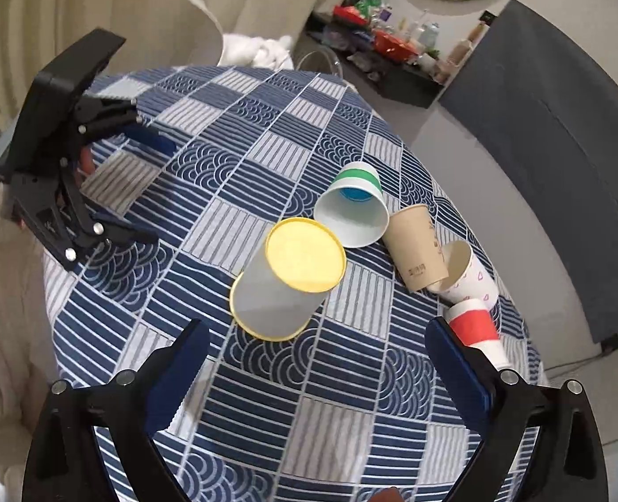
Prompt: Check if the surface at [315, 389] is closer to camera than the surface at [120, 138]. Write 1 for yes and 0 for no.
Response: 1

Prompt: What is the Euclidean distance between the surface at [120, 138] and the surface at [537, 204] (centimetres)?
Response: 110.6 cm

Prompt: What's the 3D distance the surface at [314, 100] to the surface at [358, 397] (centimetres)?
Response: 49.5 cm

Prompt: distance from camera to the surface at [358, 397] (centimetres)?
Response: 22.0 cm

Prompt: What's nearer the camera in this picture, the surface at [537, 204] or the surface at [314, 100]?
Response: the surface at [314, 100]

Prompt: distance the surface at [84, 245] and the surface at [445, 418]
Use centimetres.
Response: 36.9 cm

